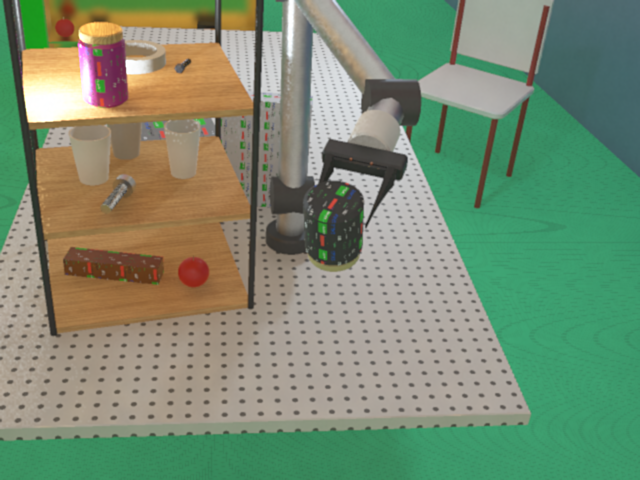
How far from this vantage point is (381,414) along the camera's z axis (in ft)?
4.384

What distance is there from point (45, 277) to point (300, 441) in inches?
46.74

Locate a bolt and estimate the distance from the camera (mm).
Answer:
[119,191], 1413 mm

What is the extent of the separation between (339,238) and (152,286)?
56.0 cm

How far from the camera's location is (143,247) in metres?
1.675

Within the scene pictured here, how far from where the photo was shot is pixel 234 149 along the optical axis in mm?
1790

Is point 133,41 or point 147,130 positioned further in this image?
point 147,130

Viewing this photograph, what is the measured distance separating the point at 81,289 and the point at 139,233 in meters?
0.219

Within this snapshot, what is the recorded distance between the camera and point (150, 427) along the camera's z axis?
4.224 ft

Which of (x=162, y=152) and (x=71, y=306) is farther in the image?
(x=162, y=152)

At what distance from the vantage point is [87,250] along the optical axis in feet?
5.198

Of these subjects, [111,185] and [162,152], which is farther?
[162,152]

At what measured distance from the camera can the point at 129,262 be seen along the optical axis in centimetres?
156.0

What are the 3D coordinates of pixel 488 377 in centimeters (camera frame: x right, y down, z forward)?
(29.9, 24.4, 143.2)

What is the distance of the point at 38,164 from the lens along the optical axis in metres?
1.527

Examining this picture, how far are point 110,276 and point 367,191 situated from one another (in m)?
0.685

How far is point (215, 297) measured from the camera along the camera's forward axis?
1.550 meters

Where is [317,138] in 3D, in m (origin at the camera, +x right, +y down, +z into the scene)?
(-0.007, -0.276, 2.195)
